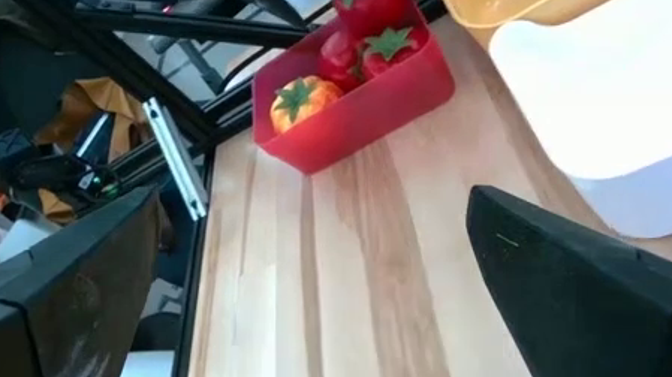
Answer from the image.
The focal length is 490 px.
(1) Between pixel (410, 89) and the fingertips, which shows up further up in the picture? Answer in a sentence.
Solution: Pixel (410, 89) is further up in the picture.
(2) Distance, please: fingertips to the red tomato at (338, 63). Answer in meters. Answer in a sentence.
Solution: Measured at the fingertips, my distance to the red tomato at (338, 63) is 0.367 metres.
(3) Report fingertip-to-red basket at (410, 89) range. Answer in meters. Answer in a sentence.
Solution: The separation between the fingertips and the red basket measures 0.328 metres.
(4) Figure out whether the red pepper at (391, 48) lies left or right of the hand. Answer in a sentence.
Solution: For alignment with the red pepper at (391, 48), the direction of travel is right.
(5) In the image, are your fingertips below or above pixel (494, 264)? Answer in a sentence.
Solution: In the image, the fingertips are above pixel (494, 264).
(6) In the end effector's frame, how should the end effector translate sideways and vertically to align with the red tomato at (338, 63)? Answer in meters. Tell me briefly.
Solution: Go 0.055 metres to the right and 0.050 metres down.
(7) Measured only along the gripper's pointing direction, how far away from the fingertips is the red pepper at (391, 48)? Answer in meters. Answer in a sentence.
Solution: Depth-wise, along the approach, the red pepper at (391, 48) lies in front of the fingers by 0.318 metres.
